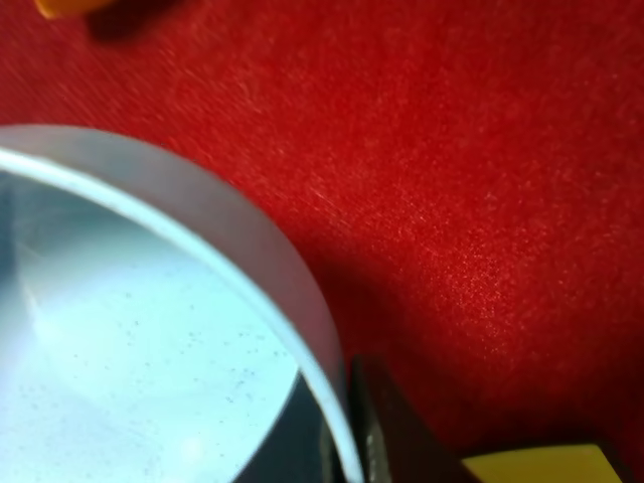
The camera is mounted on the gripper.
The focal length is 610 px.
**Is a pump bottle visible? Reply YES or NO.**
NO.

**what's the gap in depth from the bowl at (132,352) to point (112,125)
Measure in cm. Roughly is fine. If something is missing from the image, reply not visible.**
6

